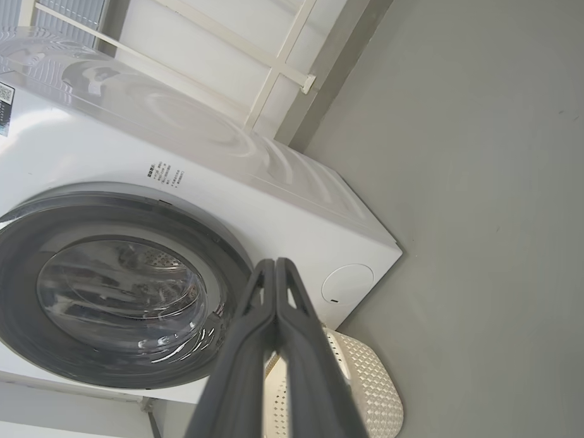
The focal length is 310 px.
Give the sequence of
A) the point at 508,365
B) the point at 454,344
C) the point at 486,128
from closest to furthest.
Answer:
the point at 508,365, the point at 454,344, the point at 486,128

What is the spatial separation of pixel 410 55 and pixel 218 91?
26.30 inches

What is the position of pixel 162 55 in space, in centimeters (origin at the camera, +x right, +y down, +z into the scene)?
(-45.7, -57.9, 105.1)

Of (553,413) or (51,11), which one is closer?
(553,413)

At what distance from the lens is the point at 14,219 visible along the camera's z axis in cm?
37.1

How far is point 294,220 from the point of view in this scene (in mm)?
519

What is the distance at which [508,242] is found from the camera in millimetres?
465

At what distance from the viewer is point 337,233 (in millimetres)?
554

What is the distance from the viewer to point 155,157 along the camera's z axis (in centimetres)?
41.3

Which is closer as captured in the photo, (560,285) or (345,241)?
(560,285)

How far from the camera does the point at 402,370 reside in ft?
1.791

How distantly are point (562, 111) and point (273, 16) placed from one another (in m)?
0.933

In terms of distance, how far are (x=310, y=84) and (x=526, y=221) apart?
2.985ft

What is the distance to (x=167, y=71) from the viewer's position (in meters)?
1.075

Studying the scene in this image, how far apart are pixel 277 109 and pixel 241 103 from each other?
0.150 meters

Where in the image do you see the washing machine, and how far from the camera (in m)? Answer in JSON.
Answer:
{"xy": [70, 161], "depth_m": 0.389}

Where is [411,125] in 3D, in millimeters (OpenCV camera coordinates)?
(278, -218, 746)

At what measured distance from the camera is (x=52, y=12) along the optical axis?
0.889 m
